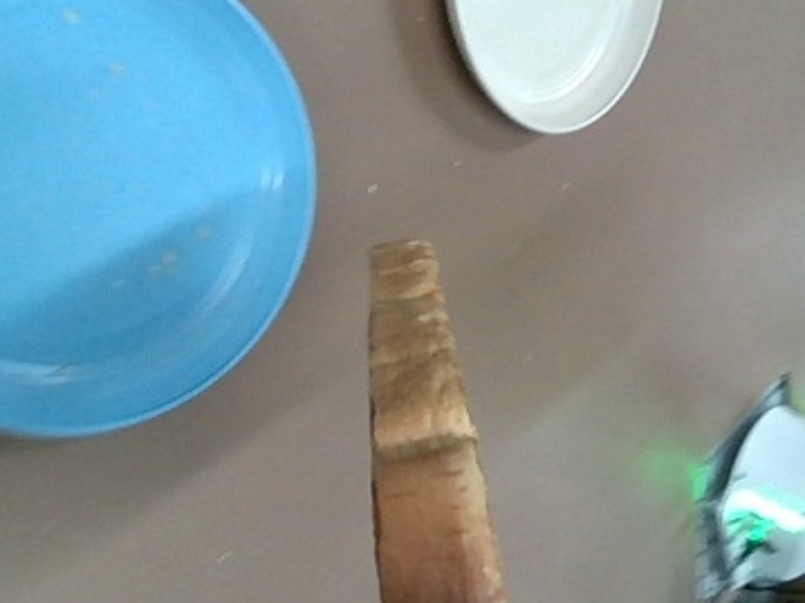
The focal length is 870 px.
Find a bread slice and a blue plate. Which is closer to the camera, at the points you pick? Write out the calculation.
Bread slice: pixel (440, 577), depth ~ 13.2 cm
Blue plate: pixel (52, 169), depth ~ 34.6 cm
Depths: 13.2 < 34.6
Closer: bread slice
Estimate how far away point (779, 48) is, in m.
0.805
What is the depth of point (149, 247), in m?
0.385
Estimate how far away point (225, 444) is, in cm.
45.6
